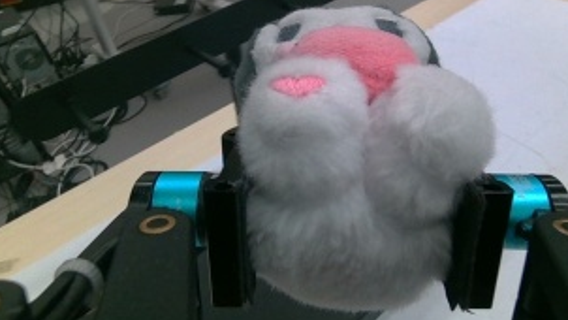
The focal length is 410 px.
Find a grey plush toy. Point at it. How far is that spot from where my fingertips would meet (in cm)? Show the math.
Where the fingertips would meet: pixel (334, 162), depth: about 11.4 cm
Grey plush toy: pixel (362, 159), depth: about 6.9 cm
Forward = object depth - fingertip depth = 6.9 - 11.4 = -4.5 cm
Right of the fingertips: about 0.1 cm
Down from the fingertips: about -0.3 cm
Straight-line distance = sqrt(forward^2 + right^2 + down^2) = sqrt((-4.5)^2 + 0.1^2 + (-0.3)^2) = 4.5 cm
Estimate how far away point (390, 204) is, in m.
0.068
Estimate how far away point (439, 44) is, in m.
0.543
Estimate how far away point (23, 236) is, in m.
0.388
